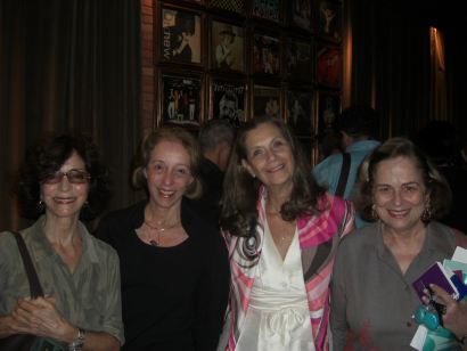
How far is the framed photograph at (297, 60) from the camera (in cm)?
426.0
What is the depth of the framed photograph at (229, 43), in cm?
366.0
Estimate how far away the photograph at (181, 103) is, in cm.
338.0
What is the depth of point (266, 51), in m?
3.945
